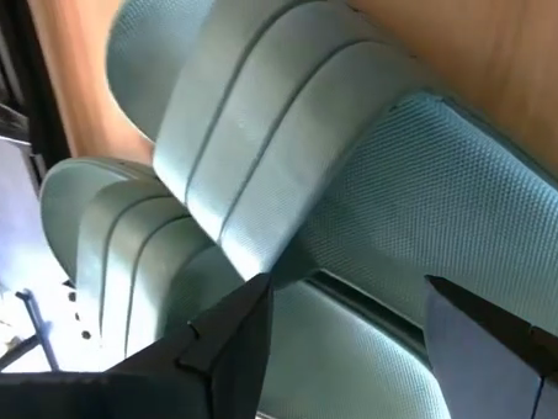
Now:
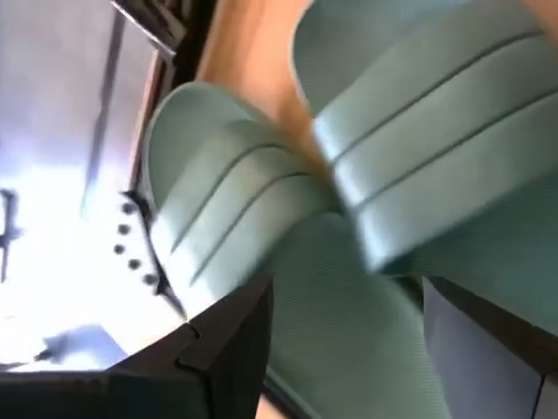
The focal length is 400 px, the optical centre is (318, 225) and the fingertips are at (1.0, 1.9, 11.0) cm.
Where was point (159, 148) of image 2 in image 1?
[56, 236]
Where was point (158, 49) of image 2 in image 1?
[17, 146]
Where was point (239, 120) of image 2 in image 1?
[108, 184]
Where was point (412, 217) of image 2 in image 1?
[266, 224]
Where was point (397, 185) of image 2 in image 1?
[238, 200]
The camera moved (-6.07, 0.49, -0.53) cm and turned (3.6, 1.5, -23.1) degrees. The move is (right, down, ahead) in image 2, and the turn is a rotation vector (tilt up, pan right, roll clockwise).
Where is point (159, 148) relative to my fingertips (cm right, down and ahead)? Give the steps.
Match in image 1: (56, 236)
Lens distortion: small
With the camera's turn undone = (56, 236) rotated by (-3.6, -1.5, 23.1) degrees = (54, 154)
Parallax in x = 54 - 159 = -105 px
Pixels from centre = 54 - 318 = -264 px
Depth = (focal length × move right - pixels from centre × move ahead) / parallax = (400 × (-6.07) - (-264) × (-0.53)) / (-105) = (-2428 - 139.92) / (-105) = -2567.92 / (-105) = 24.5 cm
Right of the camera = (x - centre x) × depth / focal length = (159 - 318) × 24.5 / 400 = -9.7 cm
Down from the camera = (y - centre y) × depth / focal length = (148 - 225) × 24.5 / 400 = -4.7 cm
Offset = (right, down, depth) - fingertips = (-9.7, -4.7, 24.5) - (1.0, 1.9, 11.0) = (-10.7, -6.6, 13.5) cm
Would the fingertips close on that exact spot? no
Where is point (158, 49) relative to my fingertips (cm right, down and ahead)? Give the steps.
Match in image 1: (17, 146)
Lens distortion: small
With the camera's turn undone = (17, 146) rotated by (-3.6, -1.5, 23.1) degrees = (57, 57)
Parallax in x = 57 - 158 = -101 px
Pixels from centre = 57 - 318 = -261 px
Depth = (focal length × move right - pixels from centre × move ahead) / parallax = (400 × (-6.07) - (-261) × (-0.53)) / (-101) = (-2428 - 138.33) / (-101) = -2566.33 / (-101) = 25.4 cm
Right of the camera ≈ -10.3 cm
Down from the camera ≈ -11.3 cm
Offset = (right, down, depth) - fingertips = (-10.3, -11.3, 25.4) - (1.0, 1.9, 11.0) = (-11.3, -13.2, 14.4) cm
Would the fingertips close on that exact spot? no
